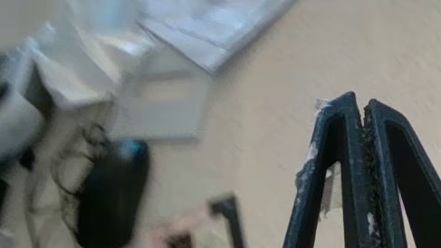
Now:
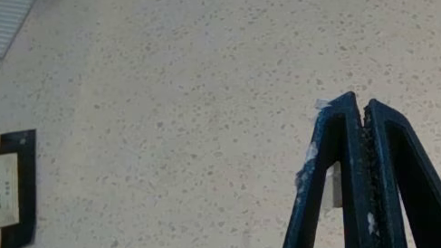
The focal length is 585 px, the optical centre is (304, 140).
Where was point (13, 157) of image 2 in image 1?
[222, 219]
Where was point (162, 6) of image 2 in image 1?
[319, 70]
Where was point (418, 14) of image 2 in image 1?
out of view
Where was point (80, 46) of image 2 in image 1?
[257, 118]
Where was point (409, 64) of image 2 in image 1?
out of view
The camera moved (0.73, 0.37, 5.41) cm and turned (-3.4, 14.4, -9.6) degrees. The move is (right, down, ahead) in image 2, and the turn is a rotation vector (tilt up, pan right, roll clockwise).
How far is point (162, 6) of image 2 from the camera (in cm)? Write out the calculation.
Match in image 1: (319, 70)
Lens distortion: small
With the camera's turn undone = (319, 70) rotated by (3.4, -14.4, 9.6) degrees = (185, 23)
Shift in x = 185 - 162 = 23 px
Pixels from centre = 185 - 304 = -119 px
Depth = (focal length * move right - pixels from centre * move ahead) / shift = (585 * 0.73 - (-119) * 5.41) / 23 = (427.05 - (-643.79)) / 23 = 1070.84 / 23 = 46.6 cm
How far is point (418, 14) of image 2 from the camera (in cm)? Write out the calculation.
Match in image 1: out of view, so can't triangulate
Estimated depth ≈ 43.0 cm
